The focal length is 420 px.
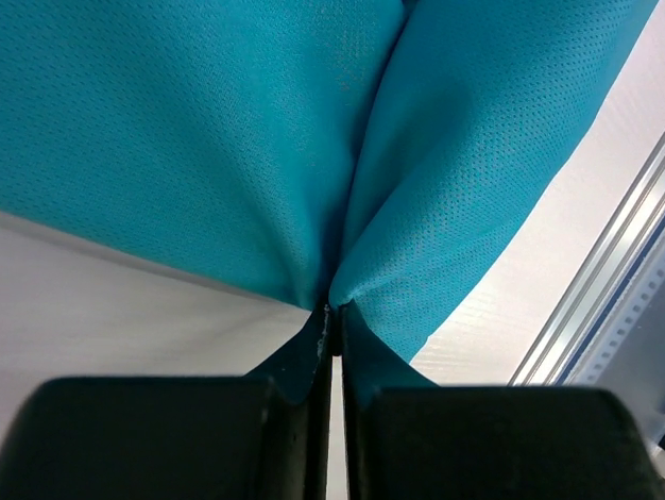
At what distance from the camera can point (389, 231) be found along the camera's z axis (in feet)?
0.410

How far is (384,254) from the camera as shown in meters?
0.126

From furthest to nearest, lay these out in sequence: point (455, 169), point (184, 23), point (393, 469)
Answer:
point (455, 169), point (184, 23), point (393, 469)

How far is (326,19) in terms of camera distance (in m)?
0.118

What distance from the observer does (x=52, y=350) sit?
118 mm

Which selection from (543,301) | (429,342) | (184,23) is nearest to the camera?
(184,23)

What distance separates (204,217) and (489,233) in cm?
9.0

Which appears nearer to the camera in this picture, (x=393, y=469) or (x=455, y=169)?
(x=393, y=469)

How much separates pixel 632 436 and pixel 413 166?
0.104 metres

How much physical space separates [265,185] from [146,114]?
0.115 feet

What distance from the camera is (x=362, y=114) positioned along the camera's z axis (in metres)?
0.138

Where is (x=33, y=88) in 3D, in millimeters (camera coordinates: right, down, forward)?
(-66, -36, 92)

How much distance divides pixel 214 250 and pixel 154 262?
0.017 metres

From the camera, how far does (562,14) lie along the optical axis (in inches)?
4.06

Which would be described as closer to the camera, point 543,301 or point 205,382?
point 205,382

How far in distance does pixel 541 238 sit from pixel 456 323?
2.58 inches

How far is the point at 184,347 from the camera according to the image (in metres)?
0.139

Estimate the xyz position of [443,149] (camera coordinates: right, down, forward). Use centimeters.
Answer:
(3.1, -2.8, 11.6)

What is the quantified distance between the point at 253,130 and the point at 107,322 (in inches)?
2.78

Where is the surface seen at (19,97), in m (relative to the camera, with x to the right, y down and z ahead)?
(-0.069, -0.034, 0.092)

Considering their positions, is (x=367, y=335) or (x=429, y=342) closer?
(x=367, y=335)

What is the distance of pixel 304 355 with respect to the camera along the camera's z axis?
0.094m

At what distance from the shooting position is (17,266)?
10.5 centimetres
